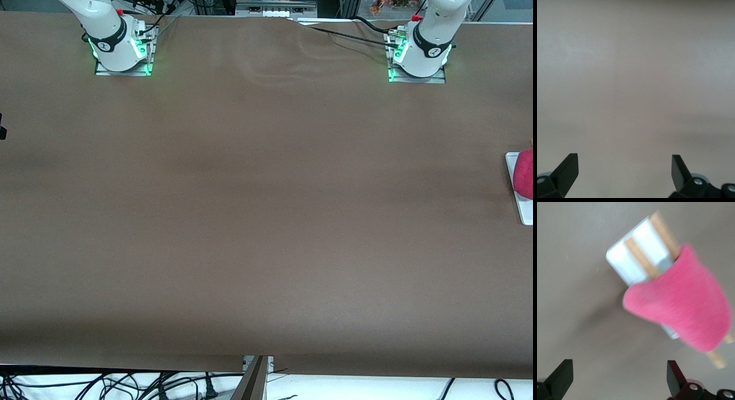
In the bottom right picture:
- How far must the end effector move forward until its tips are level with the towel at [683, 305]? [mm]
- It's 40 mm.
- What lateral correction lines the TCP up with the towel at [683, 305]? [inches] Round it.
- Estimate: 3 in right.
